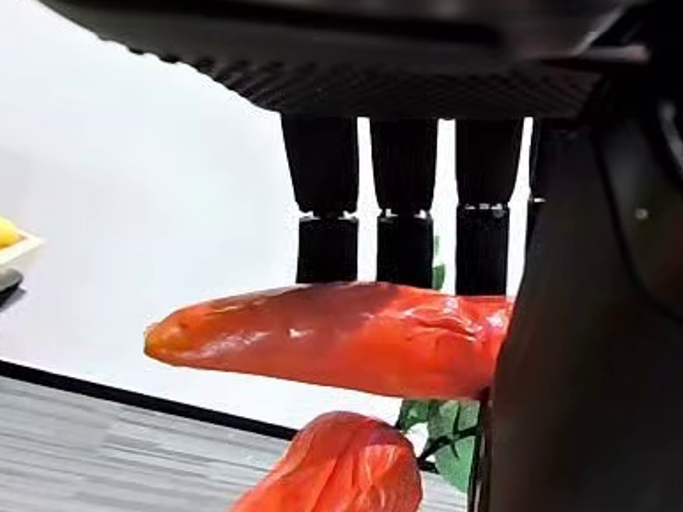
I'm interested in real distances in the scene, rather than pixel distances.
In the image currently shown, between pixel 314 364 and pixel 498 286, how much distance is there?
0.205 feet

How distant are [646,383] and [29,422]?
6.921ft

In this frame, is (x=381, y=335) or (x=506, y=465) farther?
(x=381, y=335)

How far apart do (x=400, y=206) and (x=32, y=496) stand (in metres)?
1.761

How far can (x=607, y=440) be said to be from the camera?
60 millimetres

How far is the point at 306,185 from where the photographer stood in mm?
142

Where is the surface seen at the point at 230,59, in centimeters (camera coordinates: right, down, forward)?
(-1.3, -2.4, 7.0)

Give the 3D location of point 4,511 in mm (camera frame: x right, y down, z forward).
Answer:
(-805, 624, 1509)

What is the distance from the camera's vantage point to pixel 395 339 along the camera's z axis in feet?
0.356

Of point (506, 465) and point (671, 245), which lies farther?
point (506, 465)

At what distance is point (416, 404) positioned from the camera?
157 mm

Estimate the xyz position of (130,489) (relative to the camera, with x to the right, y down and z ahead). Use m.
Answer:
(-0.591, 0.675, 1.714)

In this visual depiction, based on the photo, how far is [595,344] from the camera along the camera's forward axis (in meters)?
0.057

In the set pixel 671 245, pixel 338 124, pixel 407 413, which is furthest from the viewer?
pixel 407 413

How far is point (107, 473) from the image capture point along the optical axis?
68.75 inches

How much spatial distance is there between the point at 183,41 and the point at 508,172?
0.098 metres

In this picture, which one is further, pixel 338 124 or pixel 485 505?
pixel 338 124

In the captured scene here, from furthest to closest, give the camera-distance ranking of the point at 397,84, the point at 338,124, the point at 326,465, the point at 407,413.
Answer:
the point at 407,413, the point at 338,124, the point at 326,465, the point at 397,84

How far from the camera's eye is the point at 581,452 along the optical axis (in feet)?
0.207

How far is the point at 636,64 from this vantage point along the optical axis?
0.055 metres

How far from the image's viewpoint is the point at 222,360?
108 mm

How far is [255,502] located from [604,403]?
0.072 meters
